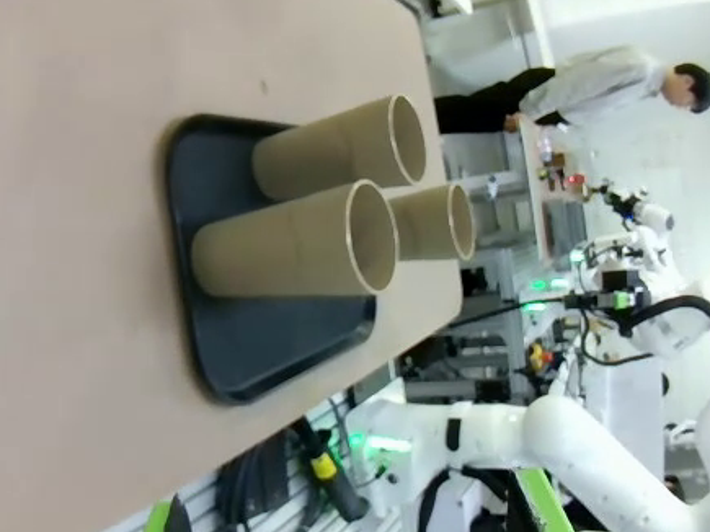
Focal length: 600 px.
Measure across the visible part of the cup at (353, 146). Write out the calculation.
Physical size: about 16.9 cm
Endpoints: (253, 158), (423, 138)
Apparent size = sqrt((423 - 253)^2 + (158 - 138)^2) = 171 px
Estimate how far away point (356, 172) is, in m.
0.529
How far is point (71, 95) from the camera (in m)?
0.403
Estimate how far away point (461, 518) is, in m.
2.180
